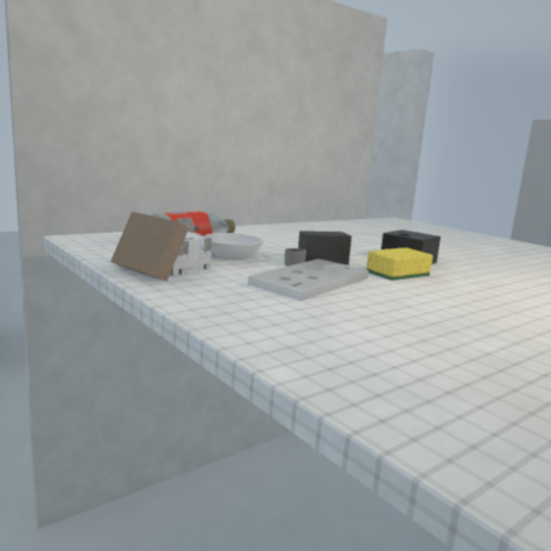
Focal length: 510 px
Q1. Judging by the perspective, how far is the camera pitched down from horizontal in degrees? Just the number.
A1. 15

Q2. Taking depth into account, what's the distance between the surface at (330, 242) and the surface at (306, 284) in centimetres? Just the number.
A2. 20

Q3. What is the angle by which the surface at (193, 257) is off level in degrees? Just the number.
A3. 90

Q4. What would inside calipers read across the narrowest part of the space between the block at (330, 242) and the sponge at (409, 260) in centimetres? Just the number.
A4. 5

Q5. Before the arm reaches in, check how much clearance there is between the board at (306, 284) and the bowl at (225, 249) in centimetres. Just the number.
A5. 9

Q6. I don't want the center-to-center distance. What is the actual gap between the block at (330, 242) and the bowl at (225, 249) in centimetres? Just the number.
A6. 6

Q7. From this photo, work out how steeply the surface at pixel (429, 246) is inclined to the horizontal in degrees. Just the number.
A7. 90

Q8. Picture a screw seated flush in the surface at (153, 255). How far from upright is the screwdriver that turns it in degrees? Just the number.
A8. 62

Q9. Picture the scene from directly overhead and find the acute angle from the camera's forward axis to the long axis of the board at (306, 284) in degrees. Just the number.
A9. 38

